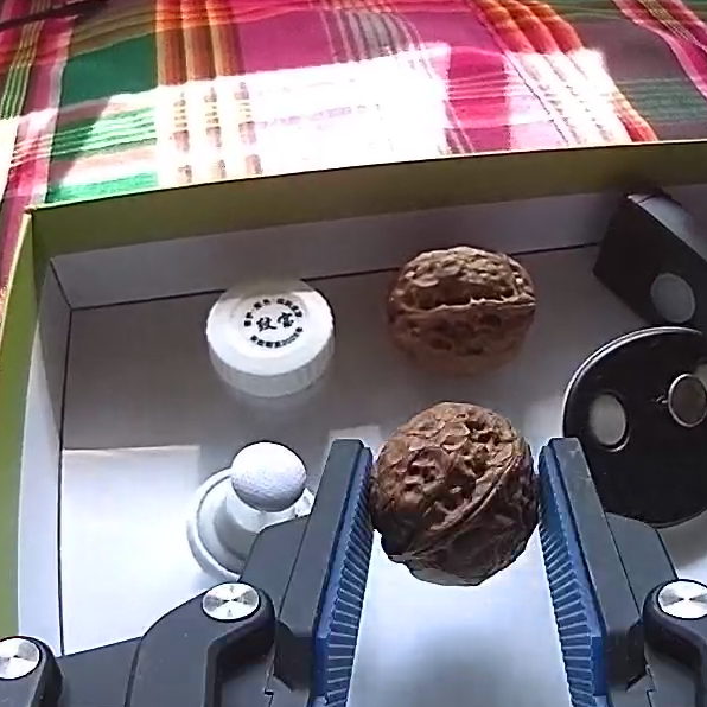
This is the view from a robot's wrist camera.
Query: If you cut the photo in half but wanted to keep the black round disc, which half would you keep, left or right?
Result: right
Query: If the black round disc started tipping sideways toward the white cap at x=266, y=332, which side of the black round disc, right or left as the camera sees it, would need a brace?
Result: left
